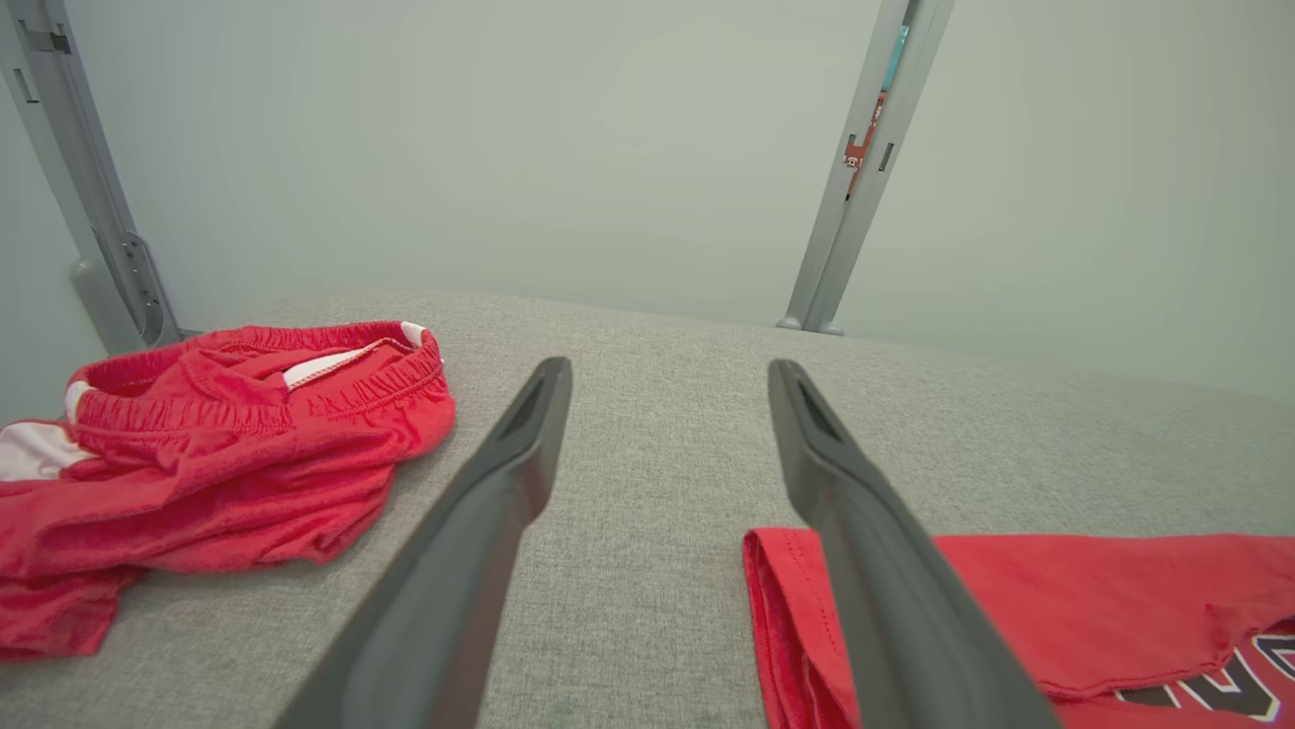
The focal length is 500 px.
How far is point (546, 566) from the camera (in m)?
0.203
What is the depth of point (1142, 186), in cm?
62.8
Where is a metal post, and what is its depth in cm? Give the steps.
Location: (869, 176)
Endpoints: (836, 153), (891, 172)
Apparent span = √((891 - 836)² + (172 - 153)²) = 58 px
Real span ≈ 7.7 cm
Depth = focal length · real span / apparent span = 500 · 7.7 / 58 = 66.4 cm
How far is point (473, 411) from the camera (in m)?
0.276
